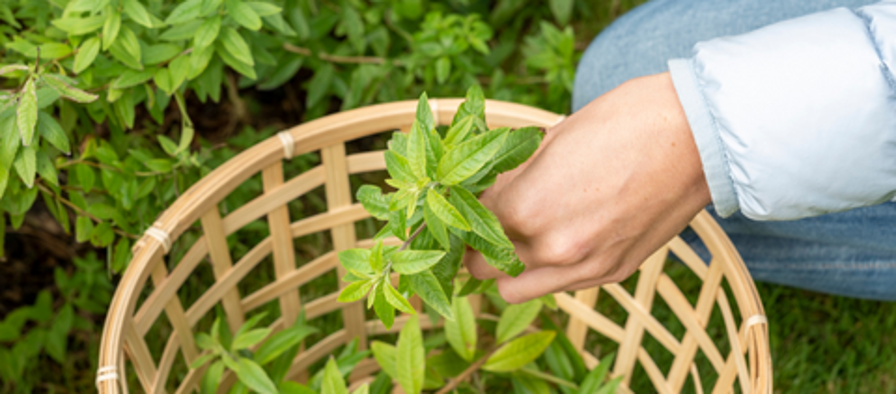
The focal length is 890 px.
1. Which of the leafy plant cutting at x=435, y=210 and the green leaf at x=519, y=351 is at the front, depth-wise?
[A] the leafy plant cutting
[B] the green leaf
A
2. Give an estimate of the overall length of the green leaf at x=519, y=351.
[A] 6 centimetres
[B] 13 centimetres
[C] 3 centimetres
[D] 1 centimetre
A
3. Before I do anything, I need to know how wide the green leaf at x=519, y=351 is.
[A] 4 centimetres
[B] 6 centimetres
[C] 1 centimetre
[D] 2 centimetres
D
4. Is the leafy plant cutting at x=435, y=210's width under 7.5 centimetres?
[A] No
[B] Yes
A
